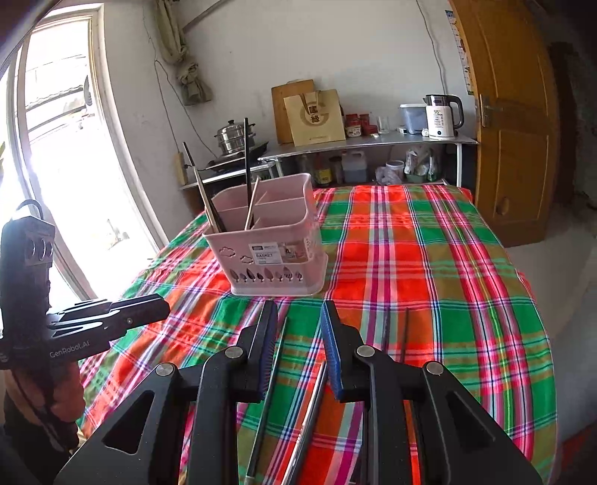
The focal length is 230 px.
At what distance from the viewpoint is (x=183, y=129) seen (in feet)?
4.469

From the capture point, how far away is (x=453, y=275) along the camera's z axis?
0.263m

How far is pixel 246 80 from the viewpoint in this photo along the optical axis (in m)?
1.327

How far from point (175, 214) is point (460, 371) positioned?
1.649 metres

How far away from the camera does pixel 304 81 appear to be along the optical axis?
1.238 metres

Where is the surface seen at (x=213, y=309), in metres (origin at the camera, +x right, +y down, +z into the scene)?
(-0.126, 0.090, 0.326)

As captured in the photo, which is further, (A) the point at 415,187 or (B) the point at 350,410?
(A) the point at 415,187

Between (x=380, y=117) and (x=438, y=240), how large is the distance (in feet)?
4.051

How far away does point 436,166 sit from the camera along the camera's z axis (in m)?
1.229

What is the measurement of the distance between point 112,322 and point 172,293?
28.1 cm

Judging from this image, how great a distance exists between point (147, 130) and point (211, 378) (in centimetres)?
161.5

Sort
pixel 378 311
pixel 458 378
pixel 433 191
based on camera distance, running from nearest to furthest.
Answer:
pixel 458 378, pixel 378 311, pixel 433 191

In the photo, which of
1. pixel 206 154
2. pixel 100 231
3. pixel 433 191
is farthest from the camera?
pixel 100 231

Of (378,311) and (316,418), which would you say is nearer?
(316,418)

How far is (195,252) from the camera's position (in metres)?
0.491

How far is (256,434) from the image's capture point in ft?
0.547

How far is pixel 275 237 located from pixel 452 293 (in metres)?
0.234

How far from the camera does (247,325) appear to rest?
0.947ft

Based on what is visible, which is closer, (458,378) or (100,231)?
(458,378)

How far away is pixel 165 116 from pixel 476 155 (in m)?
1.952

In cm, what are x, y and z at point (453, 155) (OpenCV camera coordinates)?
(96.3, -58.8, 108.5)

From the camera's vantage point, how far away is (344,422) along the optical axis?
0.534ft

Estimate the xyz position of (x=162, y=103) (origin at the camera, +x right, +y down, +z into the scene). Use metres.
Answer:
(-0.930, -1.018, 1.139)
